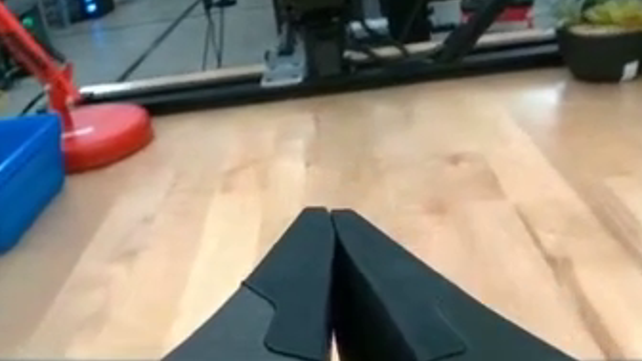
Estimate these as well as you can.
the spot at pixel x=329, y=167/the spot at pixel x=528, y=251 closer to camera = spot at pixel x=528, y=251
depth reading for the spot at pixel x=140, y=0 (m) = 5.035
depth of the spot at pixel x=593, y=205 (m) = 0.453
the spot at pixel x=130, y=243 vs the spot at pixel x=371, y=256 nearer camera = spot at pixel x=371, y=256
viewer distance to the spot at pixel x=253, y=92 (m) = 0.747
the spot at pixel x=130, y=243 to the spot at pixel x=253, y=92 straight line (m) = 0.313
